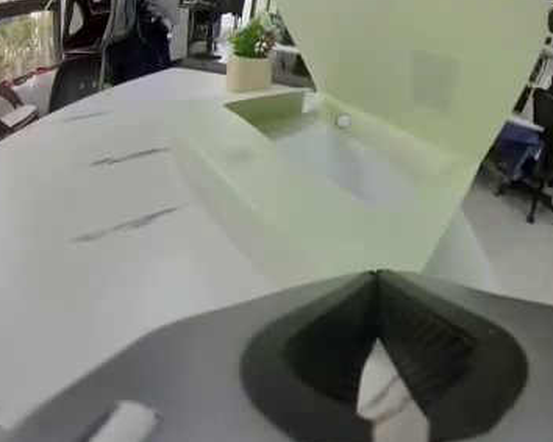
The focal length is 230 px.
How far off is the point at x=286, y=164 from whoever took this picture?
about 18.5 cm
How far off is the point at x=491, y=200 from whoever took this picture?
about 135.3 cm
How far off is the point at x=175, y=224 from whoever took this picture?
about 22.2 cm
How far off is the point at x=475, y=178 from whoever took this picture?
about 156.5 cm
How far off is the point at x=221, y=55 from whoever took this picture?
about 315.3 cm
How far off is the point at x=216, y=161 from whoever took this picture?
about 19.2 cm
